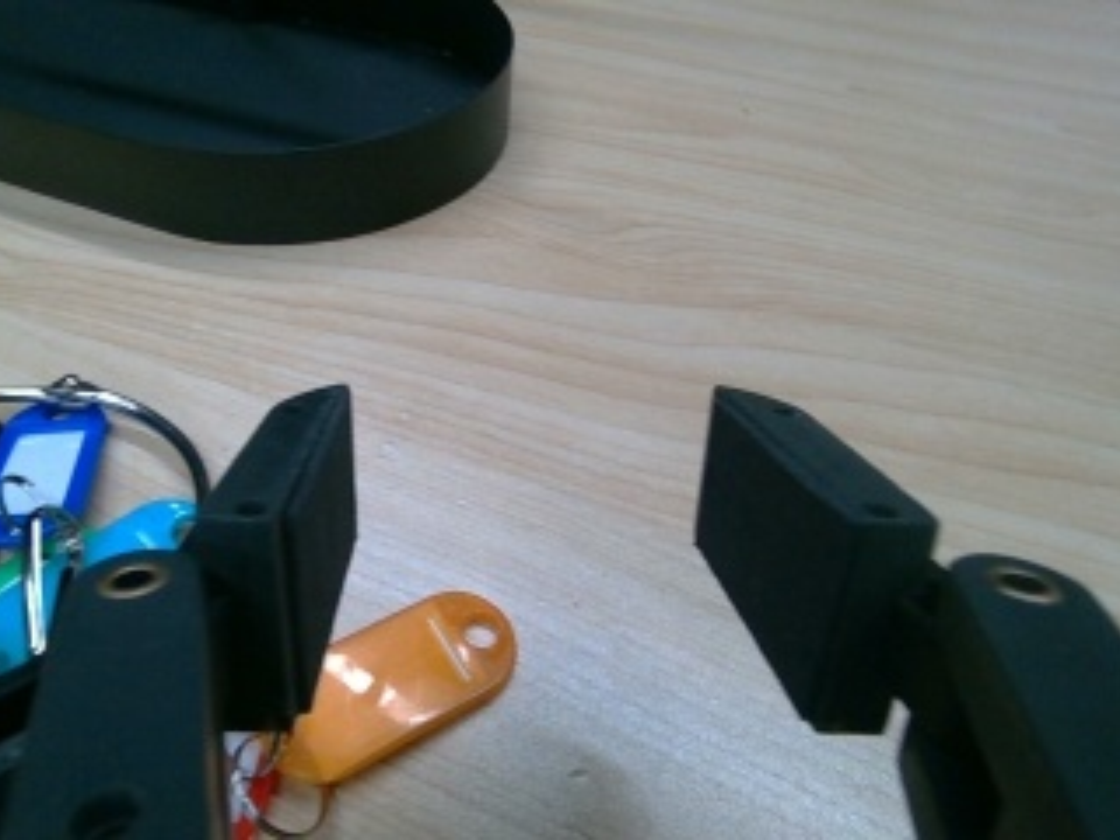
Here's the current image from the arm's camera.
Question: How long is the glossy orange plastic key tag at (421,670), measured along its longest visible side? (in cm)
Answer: 4.2

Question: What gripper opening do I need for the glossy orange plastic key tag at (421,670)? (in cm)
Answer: 2.2

